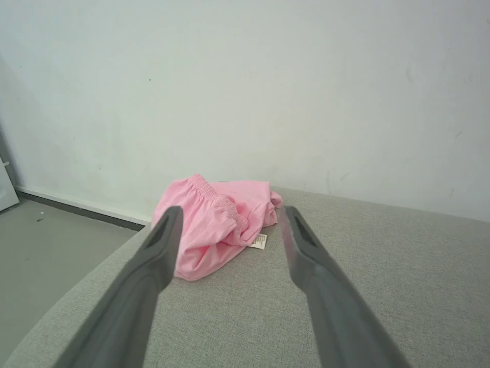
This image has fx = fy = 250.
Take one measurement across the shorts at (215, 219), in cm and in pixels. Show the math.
True size ≈ 12.8 cm
Endpoints: (185, 178), (239, 252)
Size in pixels = √((239 − 185)² + (252 − 178)²) = 92 px
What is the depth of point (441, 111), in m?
0.492
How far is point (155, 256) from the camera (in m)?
0.076
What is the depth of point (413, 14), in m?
0.448
